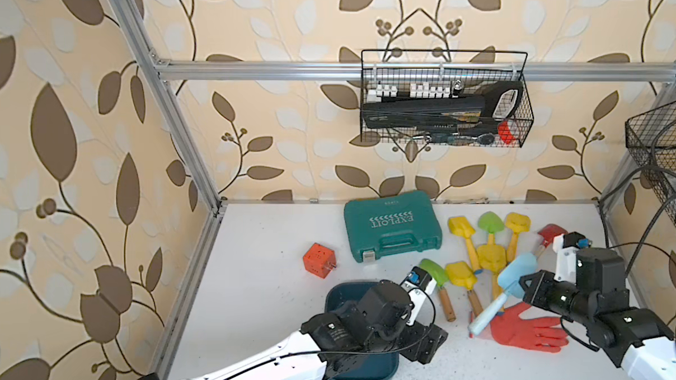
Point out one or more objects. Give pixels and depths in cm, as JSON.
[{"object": "large yellow shovel yellow handle", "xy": [492, 258], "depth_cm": 105.3}, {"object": "green shovel orange handle", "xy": [489, 222], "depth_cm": 117.2}, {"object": "yellow shovel wooden handle", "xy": [517, 224], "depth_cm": 115.5}, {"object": "yellow shovel blue handle", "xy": [459, 225], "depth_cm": 115.5}, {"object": "teal storage box", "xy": [378, 370], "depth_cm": 83.7}, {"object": "red shovel wooden handle", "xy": [549, 231], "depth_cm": 114.1}]
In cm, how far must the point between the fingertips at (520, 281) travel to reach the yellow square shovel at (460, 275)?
22.2
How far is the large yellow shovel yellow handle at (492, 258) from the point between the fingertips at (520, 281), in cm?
23.7
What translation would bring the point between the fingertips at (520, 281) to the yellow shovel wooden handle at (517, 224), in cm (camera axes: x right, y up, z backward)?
10.3, 12.9, -33.6
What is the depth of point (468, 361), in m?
0.92
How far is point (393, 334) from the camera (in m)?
0.61
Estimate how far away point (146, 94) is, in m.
0.95
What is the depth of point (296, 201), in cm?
125.6
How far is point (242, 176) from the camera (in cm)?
119.9
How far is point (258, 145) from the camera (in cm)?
111.0
